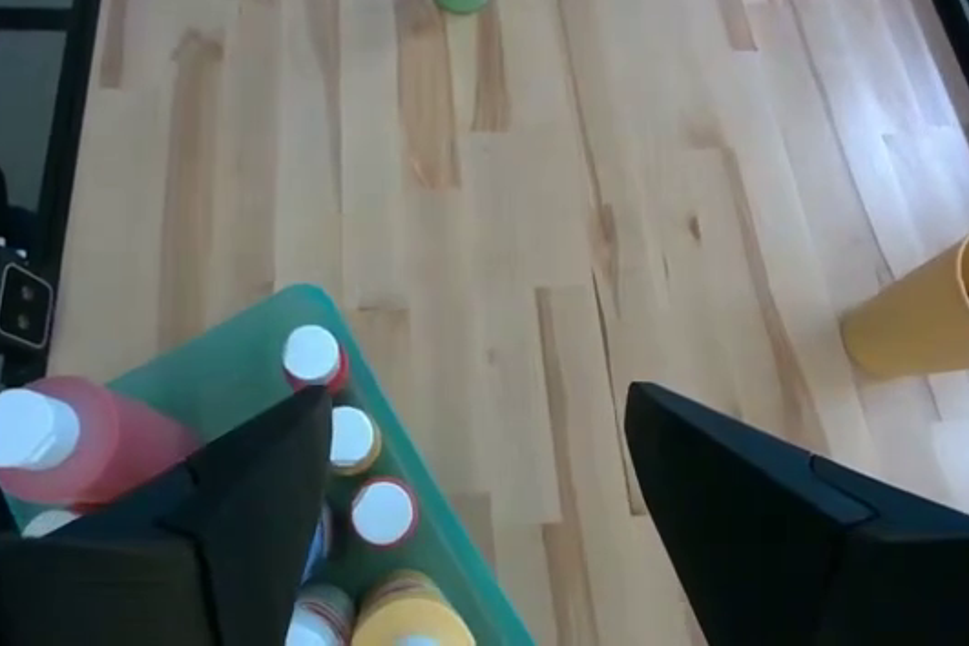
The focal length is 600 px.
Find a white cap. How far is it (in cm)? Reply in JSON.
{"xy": [24, 426], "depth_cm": 20.4}
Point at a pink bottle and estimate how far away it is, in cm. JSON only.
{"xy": [72, 444], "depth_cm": 22.1}
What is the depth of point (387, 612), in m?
0.22
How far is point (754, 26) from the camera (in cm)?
51.0
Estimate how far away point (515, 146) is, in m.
0.45
